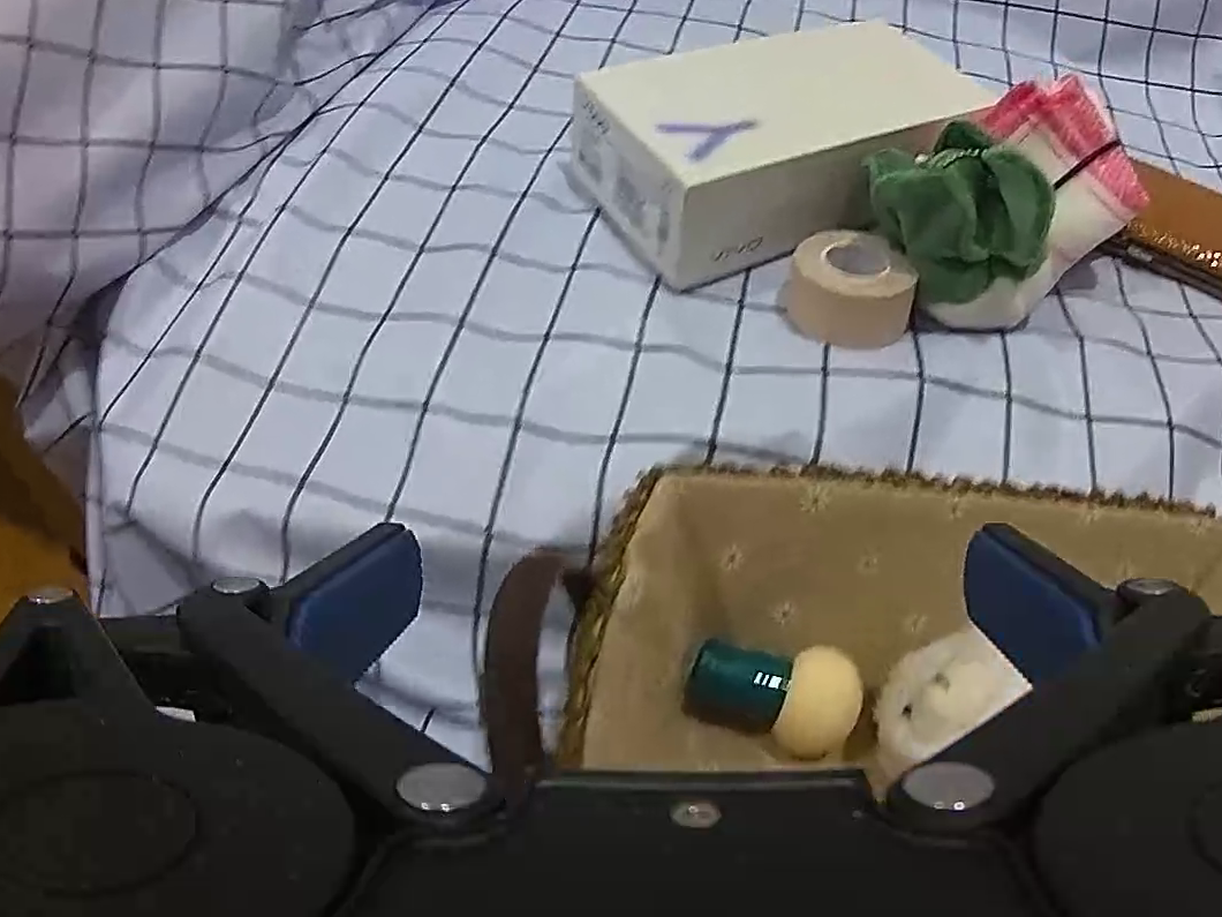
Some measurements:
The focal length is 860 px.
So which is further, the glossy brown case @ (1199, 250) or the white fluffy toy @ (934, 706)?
glossy brown case

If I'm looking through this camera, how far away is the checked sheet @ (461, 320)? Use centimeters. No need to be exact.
32

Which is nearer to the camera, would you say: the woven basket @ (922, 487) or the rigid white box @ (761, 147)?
woven basket

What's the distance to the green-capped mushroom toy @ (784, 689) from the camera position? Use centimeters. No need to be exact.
27

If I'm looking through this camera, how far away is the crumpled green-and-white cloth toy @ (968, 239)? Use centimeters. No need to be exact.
30

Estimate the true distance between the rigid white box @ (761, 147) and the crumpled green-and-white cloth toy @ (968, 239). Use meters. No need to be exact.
0.09

